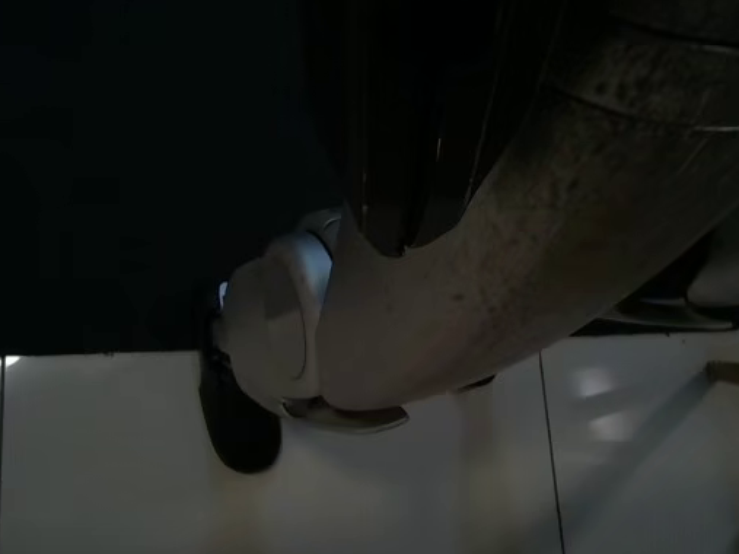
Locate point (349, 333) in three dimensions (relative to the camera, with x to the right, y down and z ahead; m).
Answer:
(-0.007, 0.020, 0.204)

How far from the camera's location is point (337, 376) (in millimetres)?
223

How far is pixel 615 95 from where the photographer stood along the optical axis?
0.096 meters

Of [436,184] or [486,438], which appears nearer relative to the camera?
[436,184]

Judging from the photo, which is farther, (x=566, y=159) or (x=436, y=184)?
(x=566, y=159)

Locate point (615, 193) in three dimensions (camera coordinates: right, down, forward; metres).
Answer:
(0.045, -0.015, 0.108)

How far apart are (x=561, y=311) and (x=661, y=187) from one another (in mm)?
40

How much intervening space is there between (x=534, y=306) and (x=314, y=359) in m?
0.119

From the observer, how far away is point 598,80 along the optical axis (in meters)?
0.096

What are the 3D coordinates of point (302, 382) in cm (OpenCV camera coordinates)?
(-3.0, 4.7, 25.4)

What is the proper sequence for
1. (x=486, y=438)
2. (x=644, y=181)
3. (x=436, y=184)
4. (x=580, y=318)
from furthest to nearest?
(x=486, y=438)
(x=580, y=318)
(x=644, y=181)
(x=436, y=184)

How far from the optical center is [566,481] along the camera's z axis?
672 mm

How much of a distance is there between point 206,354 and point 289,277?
31.0cm

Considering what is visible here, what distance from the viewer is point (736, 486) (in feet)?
2.653

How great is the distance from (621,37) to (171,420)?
514mm

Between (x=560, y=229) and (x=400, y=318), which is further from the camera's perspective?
(x=400, y=318)

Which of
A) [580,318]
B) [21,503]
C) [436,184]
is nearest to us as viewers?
[436,184]

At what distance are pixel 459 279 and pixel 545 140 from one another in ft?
0.141

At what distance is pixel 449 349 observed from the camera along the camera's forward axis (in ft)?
0.539

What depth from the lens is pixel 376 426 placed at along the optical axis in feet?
0.890

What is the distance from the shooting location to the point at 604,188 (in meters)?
0.108

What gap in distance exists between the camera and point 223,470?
528mm
